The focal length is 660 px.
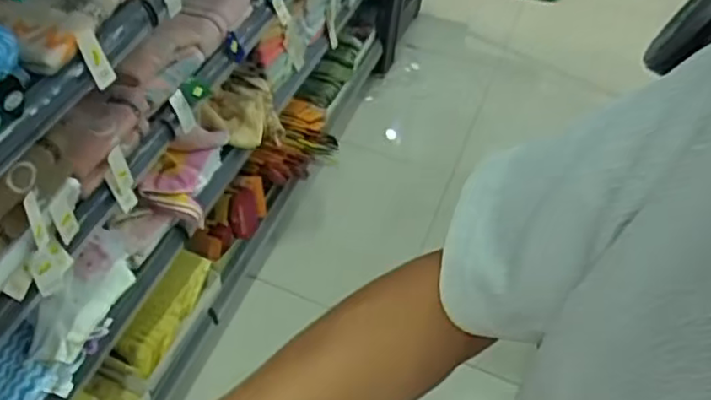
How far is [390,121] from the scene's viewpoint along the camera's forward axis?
2685 millimetres

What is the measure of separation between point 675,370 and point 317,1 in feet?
5.809

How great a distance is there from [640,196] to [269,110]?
1473mm

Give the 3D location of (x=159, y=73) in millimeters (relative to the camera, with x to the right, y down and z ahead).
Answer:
(-368, -238, 1193)

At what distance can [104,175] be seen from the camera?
3.352 ft

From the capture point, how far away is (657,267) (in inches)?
11.41

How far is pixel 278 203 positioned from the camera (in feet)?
6.048

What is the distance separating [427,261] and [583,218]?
12.6 centimetres

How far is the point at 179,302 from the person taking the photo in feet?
4.966

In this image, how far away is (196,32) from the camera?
1240 millimetres

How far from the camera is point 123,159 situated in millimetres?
1057

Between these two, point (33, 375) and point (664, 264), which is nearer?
point (664, 264)

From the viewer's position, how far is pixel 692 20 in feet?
4.454

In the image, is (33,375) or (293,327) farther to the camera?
(293,327)

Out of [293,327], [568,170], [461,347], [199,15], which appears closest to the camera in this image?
[568,170]

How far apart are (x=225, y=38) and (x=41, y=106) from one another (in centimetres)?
56.6

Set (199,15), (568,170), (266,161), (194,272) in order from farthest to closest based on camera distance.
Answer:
(266,161) > (194,272) > (199,15) > (568,170)

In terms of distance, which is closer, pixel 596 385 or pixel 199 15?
pixel 596 385

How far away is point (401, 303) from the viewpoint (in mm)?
415

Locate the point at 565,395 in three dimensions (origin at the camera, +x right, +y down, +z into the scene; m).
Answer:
(0.095, 0.090, 0.334)

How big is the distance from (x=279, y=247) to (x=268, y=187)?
21.4 centimetres

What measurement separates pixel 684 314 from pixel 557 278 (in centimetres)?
9.0

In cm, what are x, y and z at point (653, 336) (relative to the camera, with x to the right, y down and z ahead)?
(11.3, 5.2, 28.5)
